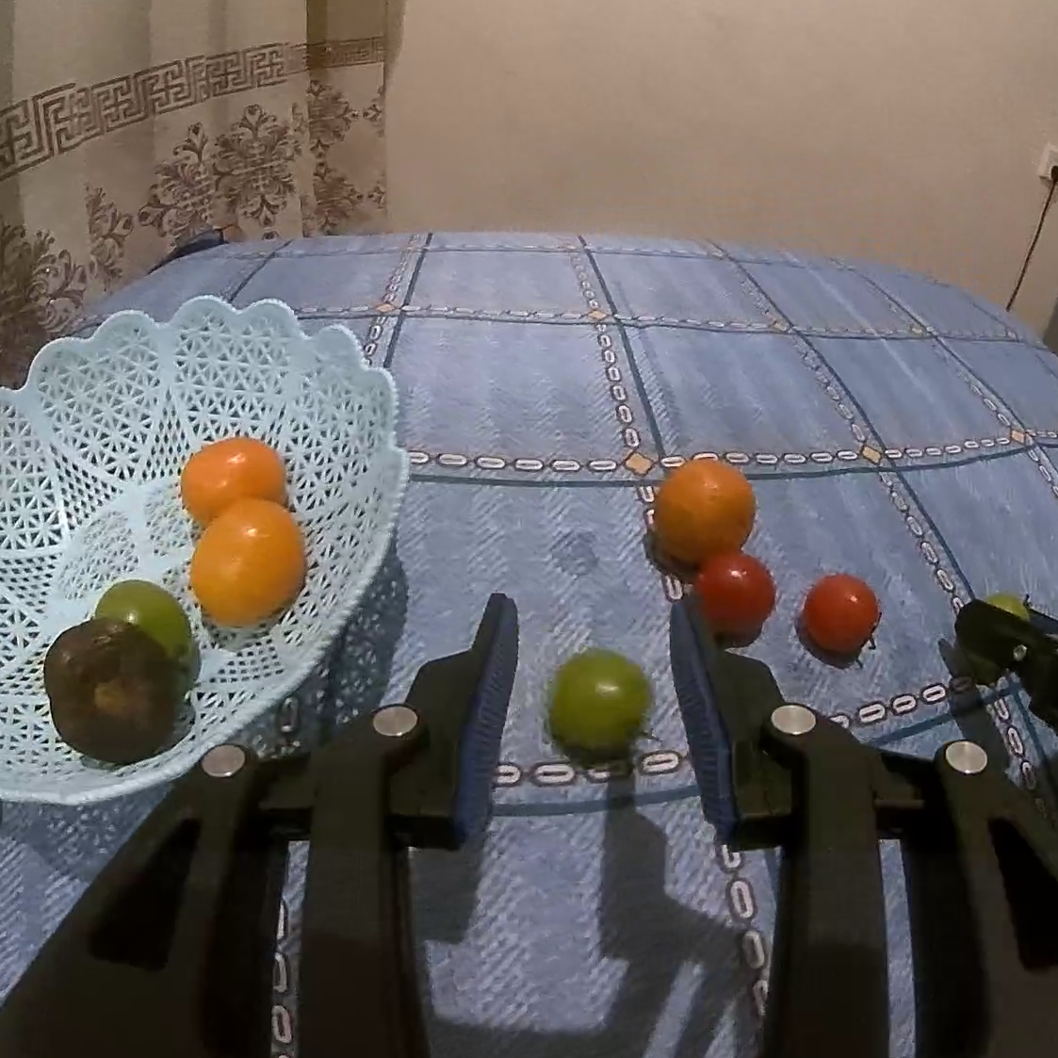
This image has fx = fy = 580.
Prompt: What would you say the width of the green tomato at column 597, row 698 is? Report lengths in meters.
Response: ~0.027 m

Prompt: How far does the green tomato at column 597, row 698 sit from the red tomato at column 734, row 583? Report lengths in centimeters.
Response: ~6.3 cm

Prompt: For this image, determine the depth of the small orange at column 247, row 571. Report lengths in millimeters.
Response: ~153 mm

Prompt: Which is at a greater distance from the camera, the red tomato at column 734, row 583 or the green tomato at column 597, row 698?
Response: the red tomato

